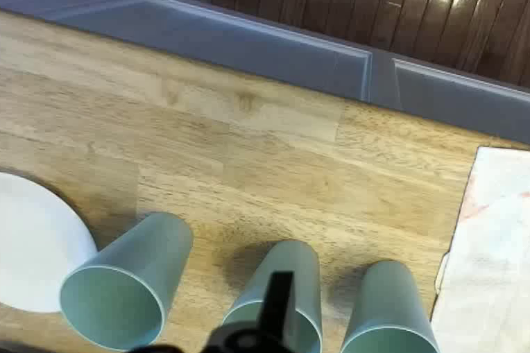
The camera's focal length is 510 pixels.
[INFO] the cup located at (119, 289) len: 0.12 m
[INFO] the cup located at (119, 289) physical width: 0.08 m
[INFO] estimated depth of the cup located at (119, 289): 0.49 m
